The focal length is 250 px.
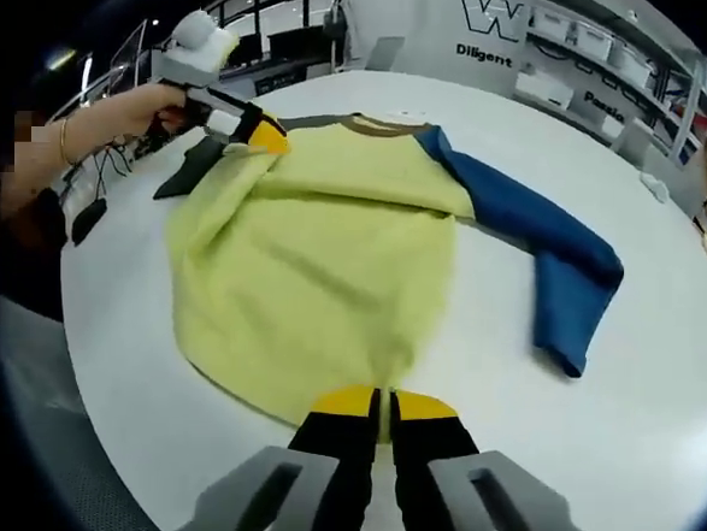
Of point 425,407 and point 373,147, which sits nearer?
point 425,407

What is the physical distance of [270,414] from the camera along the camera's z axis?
11.4 centimetres

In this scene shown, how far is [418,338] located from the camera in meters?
0.134

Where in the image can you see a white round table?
(653, 370)

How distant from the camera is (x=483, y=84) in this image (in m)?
1.703

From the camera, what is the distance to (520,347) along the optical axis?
12.9 cm

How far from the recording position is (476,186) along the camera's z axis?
200 mm

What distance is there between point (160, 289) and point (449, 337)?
225 mm

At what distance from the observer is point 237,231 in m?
0.198

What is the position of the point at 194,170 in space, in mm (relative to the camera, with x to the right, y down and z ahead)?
(-230, -136, 295)

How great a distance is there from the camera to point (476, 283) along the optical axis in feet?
0.529

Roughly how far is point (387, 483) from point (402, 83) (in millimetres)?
866

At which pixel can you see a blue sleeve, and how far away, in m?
(545, 243), 0.170 m

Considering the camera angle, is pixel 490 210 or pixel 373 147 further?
pixel 373 147

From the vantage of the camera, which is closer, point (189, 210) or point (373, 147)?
point (189, 210)

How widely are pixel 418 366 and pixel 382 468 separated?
0.059m

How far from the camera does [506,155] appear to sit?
11.72 inches

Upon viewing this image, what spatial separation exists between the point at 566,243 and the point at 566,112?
1965 millimetres

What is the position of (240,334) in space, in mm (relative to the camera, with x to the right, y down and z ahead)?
(-71, 42, 144)
